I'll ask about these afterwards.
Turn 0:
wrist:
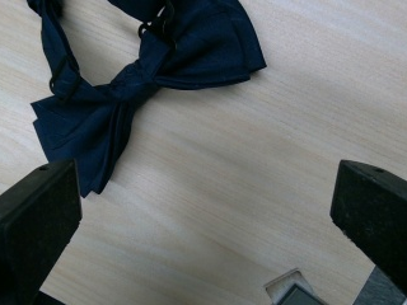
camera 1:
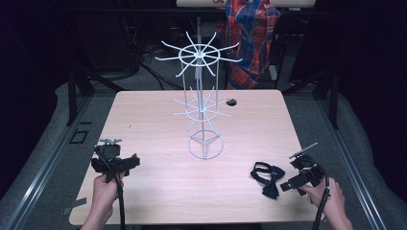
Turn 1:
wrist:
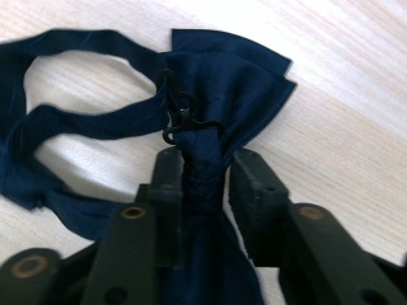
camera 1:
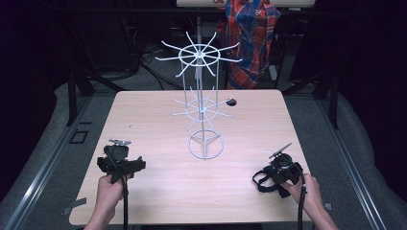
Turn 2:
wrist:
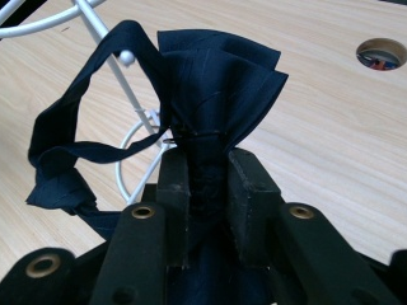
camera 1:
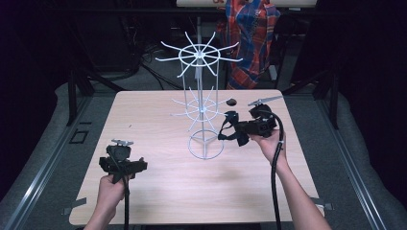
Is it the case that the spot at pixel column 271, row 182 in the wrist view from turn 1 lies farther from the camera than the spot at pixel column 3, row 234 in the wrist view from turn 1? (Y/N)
N.

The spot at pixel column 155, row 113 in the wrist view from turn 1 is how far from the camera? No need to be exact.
That's 10 cm.

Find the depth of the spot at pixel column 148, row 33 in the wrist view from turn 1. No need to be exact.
About 11 cm from the camera.

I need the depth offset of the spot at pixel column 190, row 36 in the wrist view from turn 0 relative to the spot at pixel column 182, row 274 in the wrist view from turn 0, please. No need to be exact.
Just about -3 cm.

